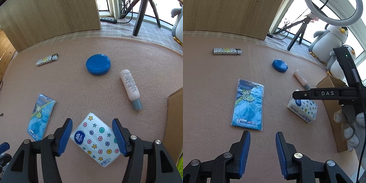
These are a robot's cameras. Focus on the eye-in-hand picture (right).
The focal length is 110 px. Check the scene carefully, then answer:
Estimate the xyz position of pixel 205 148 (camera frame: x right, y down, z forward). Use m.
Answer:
(-0.108, 0.089, 0.132)

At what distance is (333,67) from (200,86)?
1.861 ft

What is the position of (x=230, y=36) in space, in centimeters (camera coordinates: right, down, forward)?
(-15.2, -20.5, 34.6)

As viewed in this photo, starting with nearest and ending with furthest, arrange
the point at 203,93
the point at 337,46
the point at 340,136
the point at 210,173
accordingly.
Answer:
the point at 210,173, the point at 203,93, the point at 340,136, the point at 337,46

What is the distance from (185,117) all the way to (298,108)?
0.780 ft

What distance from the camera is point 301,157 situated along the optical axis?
0.07 meters

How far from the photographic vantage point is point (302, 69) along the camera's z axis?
16.40 inches

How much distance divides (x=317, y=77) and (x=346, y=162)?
13.72 inches

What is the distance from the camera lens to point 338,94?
0.526ft

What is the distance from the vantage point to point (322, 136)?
0.877 ft

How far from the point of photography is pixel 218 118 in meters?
0.17

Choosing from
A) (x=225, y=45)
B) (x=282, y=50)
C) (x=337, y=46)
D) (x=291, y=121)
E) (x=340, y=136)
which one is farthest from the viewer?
(x=337, y=46)

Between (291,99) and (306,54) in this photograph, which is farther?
(306,54)

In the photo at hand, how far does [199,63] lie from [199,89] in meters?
0.08

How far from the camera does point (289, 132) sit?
0.23 meters

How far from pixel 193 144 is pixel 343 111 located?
0.28 metres

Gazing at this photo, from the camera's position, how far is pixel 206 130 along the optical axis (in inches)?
5.92

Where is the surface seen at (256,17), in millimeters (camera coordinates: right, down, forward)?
(-58, -282, 346)

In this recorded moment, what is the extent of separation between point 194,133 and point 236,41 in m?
0.32

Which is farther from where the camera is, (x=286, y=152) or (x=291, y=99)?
(x=291, y=99)

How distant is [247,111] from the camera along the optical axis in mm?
203

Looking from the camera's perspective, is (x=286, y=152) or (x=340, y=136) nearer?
(x=286, y=152)

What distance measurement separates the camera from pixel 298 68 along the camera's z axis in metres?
0.40
